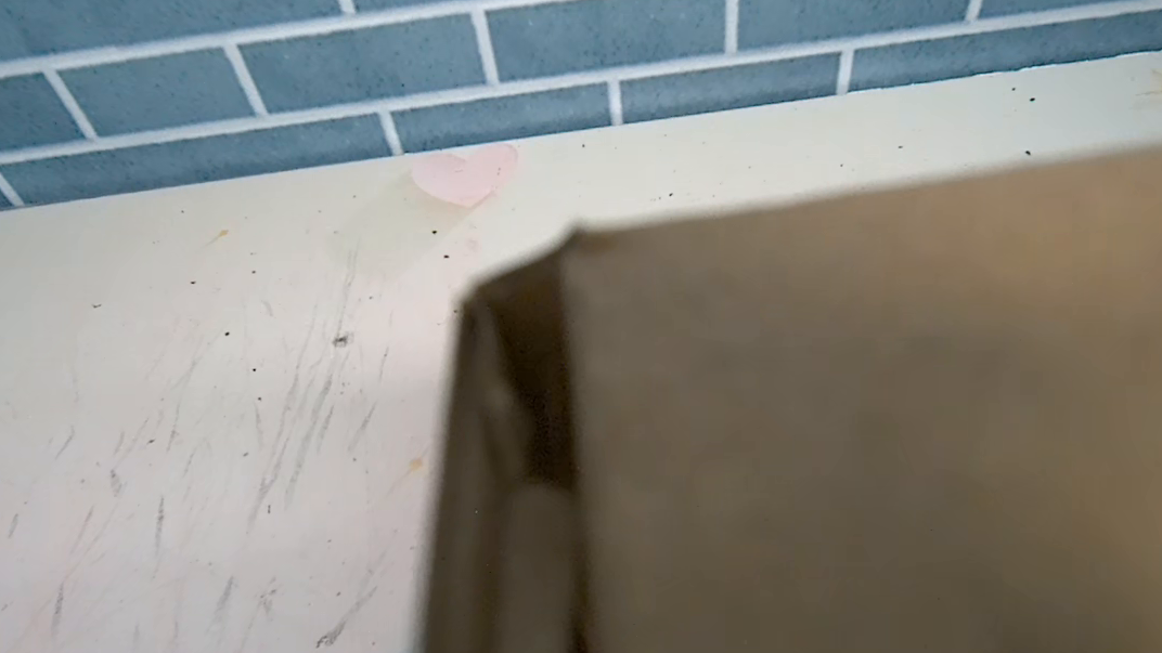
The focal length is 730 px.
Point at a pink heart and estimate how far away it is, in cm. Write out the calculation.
Pixel: (456, 180)
Edge pixels: (415, 183), (511, 172)
Size in pixels = sqrt((511 - 415)**2 + (183 - 172)**2) = 97 px
Actual size ~ 4.7 cm
Depth = focal length * actual size / size in pixels = 730 * 4.7 / 97 = 35.4 cm
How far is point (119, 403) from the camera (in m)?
0.284
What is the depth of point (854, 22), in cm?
37.9
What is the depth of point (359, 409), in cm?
26.8
